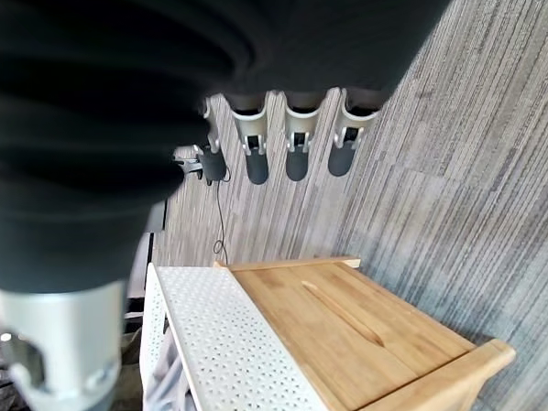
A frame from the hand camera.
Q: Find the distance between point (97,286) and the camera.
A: 2.9in.
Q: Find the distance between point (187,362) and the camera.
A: 11.6in.
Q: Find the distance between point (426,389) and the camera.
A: 13.7in.
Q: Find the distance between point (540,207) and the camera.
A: 19.2in.
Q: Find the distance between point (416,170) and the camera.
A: 25.6in.
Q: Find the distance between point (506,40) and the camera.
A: 21.3in.
